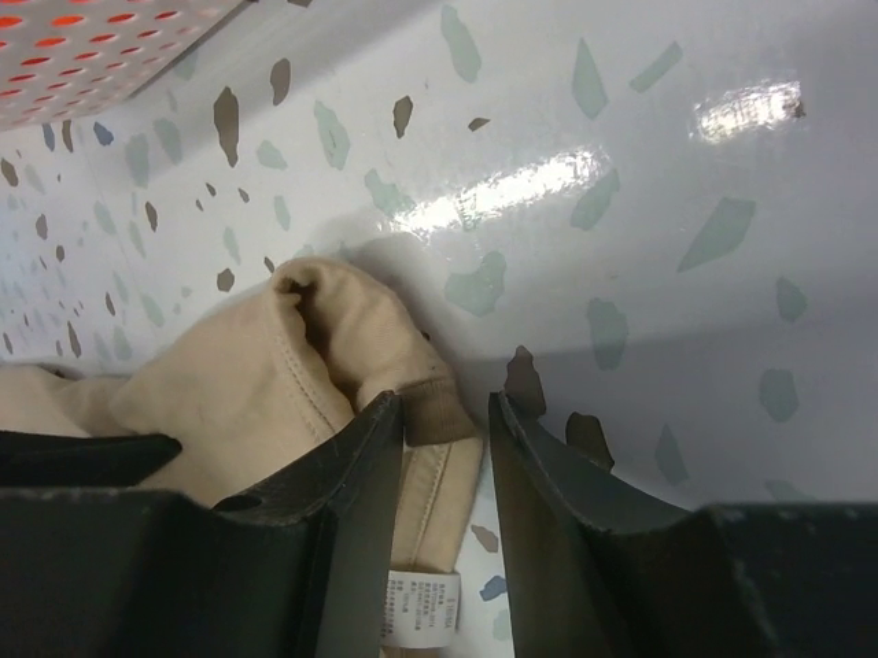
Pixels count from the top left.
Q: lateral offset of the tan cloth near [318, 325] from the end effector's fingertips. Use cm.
Something like 3.9 centimeters to the left.
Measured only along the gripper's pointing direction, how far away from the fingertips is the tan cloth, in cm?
Approximately 2.7 centimeters.
